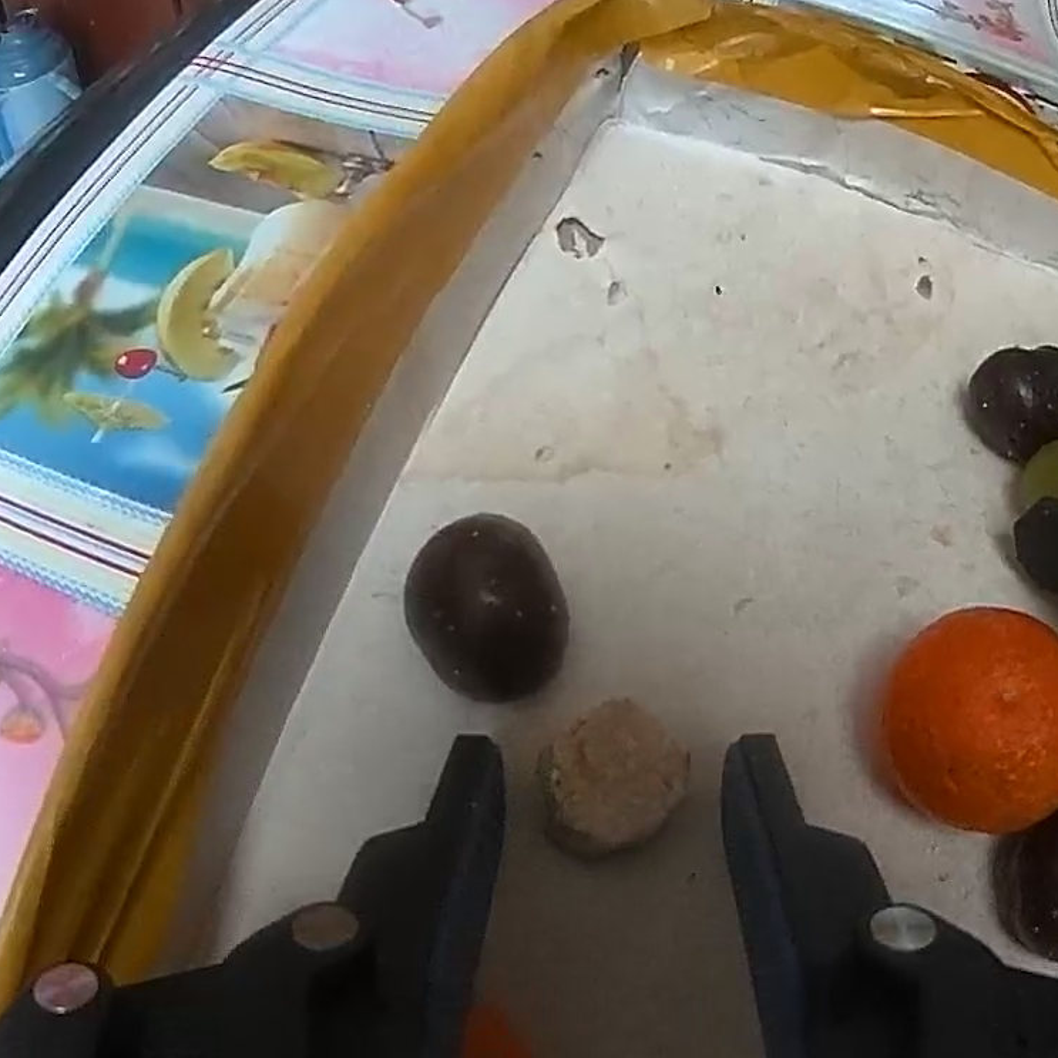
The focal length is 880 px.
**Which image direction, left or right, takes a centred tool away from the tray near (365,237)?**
right

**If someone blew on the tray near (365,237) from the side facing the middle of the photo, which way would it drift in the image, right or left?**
left

